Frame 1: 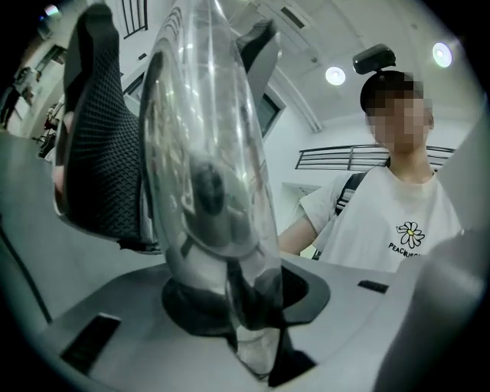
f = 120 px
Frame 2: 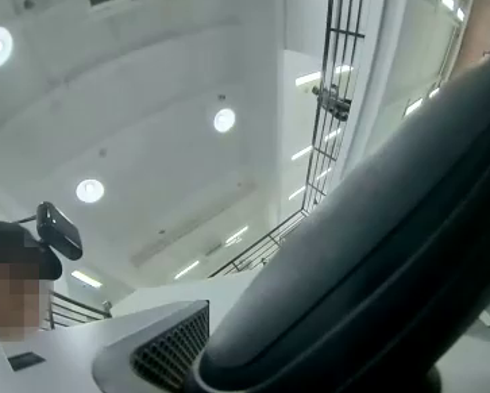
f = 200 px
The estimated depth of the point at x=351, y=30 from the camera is 9 ft.
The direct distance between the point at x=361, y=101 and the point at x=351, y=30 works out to 4 ft.
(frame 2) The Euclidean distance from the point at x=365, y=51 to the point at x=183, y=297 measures 17 ft.
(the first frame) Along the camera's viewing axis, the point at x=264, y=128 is 11 ft out.
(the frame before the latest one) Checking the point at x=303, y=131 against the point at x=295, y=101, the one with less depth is the point at x=295, y=101.
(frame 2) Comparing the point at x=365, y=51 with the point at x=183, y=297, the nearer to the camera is the point at x=365, y=51.
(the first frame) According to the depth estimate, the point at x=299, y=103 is 10 ft from the camera.
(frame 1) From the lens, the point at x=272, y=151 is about 11 ft away.
